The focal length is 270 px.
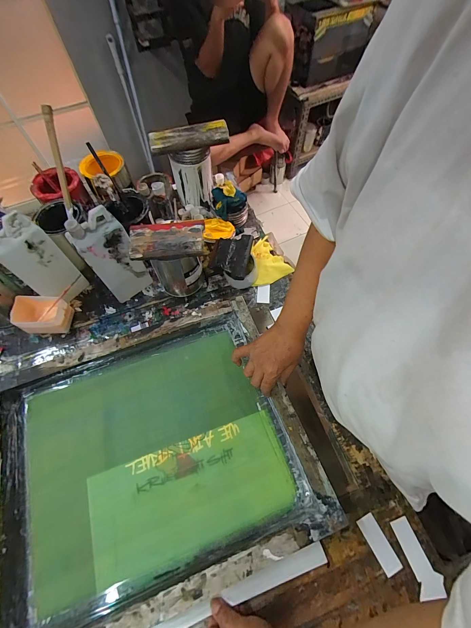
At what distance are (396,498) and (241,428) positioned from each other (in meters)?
0.297

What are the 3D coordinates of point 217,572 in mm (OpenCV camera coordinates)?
(-28, 388, 405)

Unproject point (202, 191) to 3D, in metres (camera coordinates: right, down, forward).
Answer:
(-0.094, -0.353, 0.779)

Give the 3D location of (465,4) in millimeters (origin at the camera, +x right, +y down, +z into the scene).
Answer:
(129, -173, 152)

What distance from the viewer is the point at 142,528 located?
468mm

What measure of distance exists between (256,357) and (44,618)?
1.712 feet

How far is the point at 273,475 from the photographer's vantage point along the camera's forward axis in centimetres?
49.5

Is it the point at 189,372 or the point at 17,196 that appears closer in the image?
the point at 189,372

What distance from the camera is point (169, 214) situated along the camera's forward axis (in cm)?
76.3

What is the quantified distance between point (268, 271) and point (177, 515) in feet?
1.775

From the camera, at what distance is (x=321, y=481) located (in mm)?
454

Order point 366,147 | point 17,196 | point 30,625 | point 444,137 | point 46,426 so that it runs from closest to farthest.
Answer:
point 444,137 → point 366,147 → point 30,625 → point 46,426 → point 17,196

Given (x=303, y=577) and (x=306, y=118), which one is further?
(x=306, y=118)

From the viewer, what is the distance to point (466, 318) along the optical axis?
17.3 centimetres

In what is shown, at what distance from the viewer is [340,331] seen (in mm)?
311

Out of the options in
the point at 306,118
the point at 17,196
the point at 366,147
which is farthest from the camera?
the point at 17,196

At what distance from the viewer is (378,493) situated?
0.482 metres

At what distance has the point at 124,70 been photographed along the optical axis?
5.385ft

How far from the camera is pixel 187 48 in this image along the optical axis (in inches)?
49.33

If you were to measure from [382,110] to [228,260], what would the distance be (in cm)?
45.1

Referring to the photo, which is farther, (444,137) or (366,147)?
(366,147)

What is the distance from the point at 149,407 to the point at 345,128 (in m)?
0.547

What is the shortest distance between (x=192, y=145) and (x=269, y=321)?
0.476 metres
